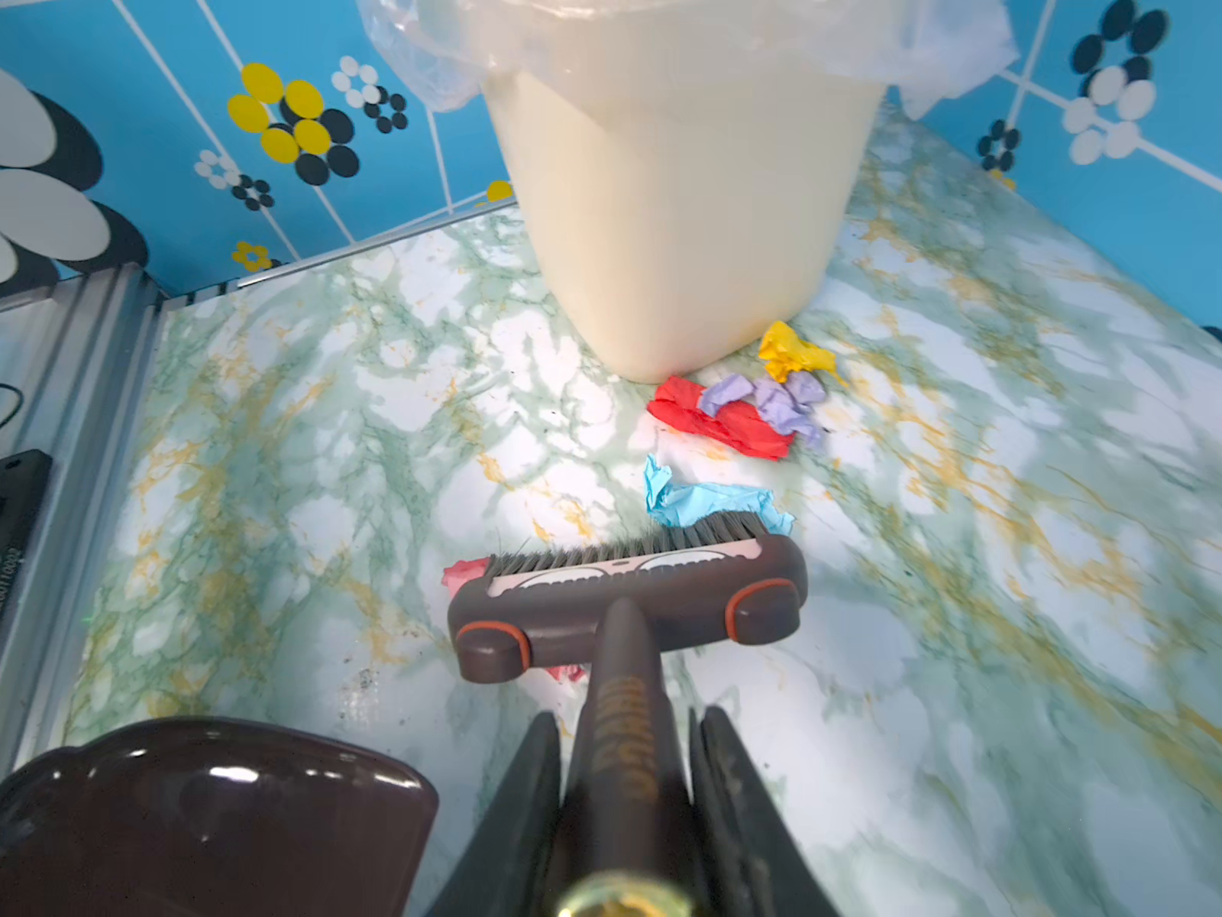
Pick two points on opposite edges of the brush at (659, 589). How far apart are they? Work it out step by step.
Physical size ≈ 13.0 cm
Endpoints: (448, 620), (804, 568)
Size in pixels = √((804 − 448)² + (620 − 568)²) = 360 px
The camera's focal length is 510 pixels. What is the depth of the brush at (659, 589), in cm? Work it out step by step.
Distance from the camera = focal length × physical size ÷ size in pixels = 510 × 13.0 ÷ 360 = 18.4 cm
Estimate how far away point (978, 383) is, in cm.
32.6
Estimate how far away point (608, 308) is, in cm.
30.1
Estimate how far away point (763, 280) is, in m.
0.31
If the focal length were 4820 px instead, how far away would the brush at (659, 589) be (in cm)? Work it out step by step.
Distance from the camera = focal length × physical size ÷ size in pixels = 4820 × 13.0 ÷ 360 = 174.1 cm
